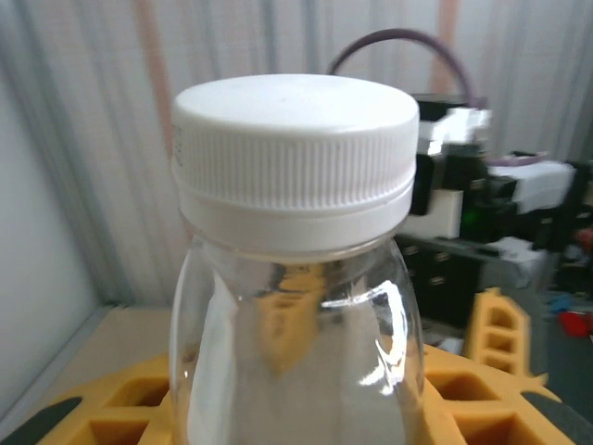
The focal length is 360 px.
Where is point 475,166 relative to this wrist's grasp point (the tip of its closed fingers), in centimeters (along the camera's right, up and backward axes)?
(8.1, 5.8, -6.7)

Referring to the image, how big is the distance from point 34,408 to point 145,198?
0.452 m

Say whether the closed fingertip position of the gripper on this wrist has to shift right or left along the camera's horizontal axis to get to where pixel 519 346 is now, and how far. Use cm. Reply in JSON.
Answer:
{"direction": "right", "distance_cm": 9.0}

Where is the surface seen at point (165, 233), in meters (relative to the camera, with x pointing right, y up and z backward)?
(-0.303, -0.031, -0.859)

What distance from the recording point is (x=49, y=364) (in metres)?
0.812

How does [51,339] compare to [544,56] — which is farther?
[51,339]

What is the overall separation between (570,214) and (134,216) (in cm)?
82.2

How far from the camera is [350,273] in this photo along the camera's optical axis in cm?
7.0

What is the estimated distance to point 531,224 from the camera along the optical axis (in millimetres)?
473

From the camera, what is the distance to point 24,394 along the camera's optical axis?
749 mm

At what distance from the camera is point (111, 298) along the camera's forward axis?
37.79 inches

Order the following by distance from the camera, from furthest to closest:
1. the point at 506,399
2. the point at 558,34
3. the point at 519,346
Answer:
1. the point at 558,34
2. the point at 519,346
3. the point at 506,399

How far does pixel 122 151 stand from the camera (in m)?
0.770

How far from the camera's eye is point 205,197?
0.207ft

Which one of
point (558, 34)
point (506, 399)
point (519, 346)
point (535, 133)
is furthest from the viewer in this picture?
point (535, 133)

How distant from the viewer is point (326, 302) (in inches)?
2.69

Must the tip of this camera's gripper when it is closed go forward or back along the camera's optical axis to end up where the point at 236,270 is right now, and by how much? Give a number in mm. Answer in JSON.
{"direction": "back", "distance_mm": 24}

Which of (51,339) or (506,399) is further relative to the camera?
(51,339)

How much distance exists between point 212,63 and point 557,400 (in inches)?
28.11

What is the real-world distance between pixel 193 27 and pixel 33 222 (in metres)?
0.544

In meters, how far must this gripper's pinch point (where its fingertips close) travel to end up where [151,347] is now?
0.792

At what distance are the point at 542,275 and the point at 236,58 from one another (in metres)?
0.796

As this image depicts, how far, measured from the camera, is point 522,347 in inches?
5.62

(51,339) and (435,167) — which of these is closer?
(435,167)

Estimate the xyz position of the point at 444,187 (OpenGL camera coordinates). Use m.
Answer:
(0.072, 0.015, -0.171)

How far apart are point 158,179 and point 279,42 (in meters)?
0.385

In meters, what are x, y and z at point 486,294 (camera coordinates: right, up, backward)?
(0.087, -0.033, -0.162)
